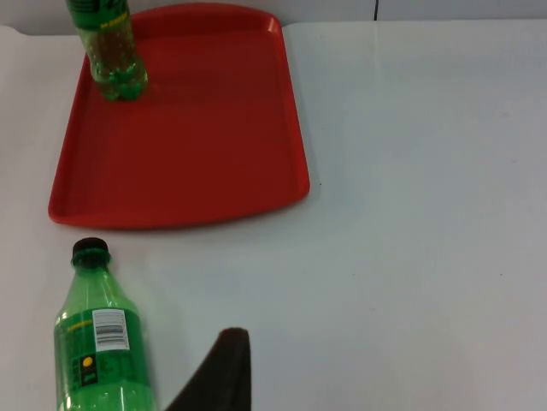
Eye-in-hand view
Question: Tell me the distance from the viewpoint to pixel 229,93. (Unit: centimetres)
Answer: 64 cm

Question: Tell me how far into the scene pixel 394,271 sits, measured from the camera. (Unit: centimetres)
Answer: 46 cm

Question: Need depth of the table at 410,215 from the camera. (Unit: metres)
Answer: 0.50 m

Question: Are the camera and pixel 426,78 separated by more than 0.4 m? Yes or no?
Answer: Yes

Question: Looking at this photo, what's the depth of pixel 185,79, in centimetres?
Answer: 66 cm

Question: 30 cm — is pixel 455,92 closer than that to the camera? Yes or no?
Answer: No

